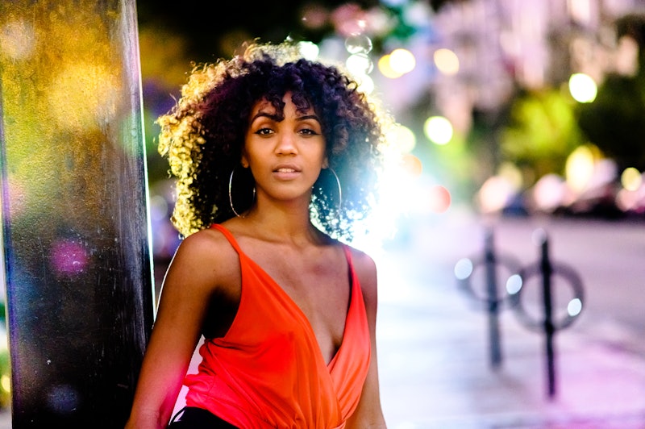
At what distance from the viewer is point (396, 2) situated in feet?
26.3

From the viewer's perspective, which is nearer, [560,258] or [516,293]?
[516,293]

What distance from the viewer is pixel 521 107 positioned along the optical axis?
50594mm

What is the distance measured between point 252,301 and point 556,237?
22.2m

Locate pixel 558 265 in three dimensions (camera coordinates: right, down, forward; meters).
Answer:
(2.70, 0.59, 9.55)

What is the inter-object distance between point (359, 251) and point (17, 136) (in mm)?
1045

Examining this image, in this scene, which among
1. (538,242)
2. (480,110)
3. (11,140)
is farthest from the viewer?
(480,110)

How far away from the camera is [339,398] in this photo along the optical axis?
2195 mm

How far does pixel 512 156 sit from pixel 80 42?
171 ft

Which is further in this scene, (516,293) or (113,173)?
(516,293)

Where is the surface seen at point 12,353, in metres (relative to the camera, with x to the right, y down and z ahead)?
(-0.76, 0.34, 2.05)

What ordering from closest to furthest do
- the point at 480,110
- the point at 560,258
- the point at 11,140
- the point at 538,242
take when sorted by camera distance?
the point at 11,140
the point at 538,242
the point at 560,258
the point at 480,110

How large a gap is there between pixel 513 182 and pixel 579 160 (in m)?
9.06

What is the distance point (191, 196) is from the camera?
8.70 ft

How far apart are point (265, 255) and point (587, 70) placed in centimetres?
4731

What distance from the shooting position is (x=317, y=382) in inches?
83.7

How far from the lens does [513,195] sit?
3931 cm

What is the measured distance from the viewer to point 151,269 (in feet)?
7.54

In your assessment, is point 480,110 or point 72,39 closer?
point 72,39

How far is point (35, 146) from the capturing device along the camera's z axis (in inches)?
80.4

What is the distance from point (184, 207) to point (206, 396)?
0.76 metres

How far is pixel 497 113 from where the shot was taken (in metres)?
60.3

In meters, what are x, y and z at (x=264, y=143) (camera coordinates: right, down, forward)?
(-0.16, -0.20, 2.37)
